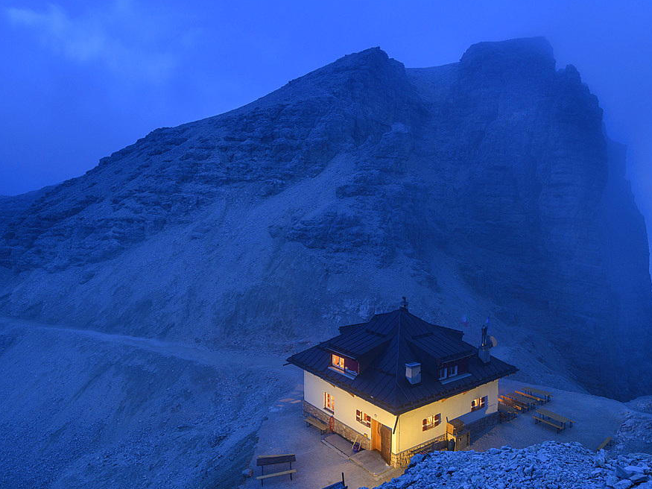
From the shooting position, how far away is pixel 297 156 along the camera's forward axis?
66.3 meters

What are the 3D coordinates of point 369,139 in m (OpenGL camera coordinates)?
(7.73, 18.44, -64.72)

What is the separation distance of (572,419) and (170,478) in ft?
85.3

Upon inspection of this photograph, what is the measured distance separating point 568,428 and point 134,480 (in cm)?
2845

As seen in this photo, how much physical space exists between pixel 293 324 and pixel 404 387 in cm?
2624

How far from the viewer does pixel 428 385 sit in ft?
67.4

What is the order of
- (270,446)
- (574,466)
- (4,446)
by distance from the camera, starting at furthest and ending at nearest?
(4,446) > (270,446) > (574,466)

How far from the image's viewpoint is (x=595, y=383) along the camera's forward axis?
5131 cm

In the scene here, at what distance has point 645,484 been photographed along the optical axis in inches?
286

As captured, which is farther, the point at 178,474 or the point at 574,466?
the point at 178,474

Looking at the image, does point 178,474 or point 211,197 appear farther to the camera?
point 211,197

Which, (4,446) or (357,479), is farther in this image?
(4,446)

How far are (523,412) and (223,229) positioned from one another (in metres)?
46.7

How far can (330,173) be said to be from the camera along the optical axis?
62.5 meters

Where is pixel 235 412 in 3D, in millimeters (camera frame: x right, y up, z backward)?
(-7174, -13428, -30204)

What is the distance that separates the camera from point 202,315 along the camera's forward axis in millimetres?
46967

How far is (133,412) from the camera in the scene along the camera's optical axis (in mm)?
34279

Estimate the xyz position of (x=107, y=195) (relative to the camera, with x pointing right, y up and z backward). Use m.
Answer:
(-40.53, 9.12, -71.20)

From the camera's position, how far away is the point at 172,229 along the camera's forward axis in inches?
2443

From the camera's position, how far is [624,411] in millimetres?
24500

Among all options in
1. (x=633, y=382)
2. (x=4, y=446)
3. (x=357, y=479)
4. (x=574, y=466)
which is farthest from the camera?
(x=633, y=382)

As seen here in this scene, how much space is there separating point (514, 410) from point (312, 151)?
51837mm

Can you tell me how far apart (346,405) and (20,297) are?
193ft
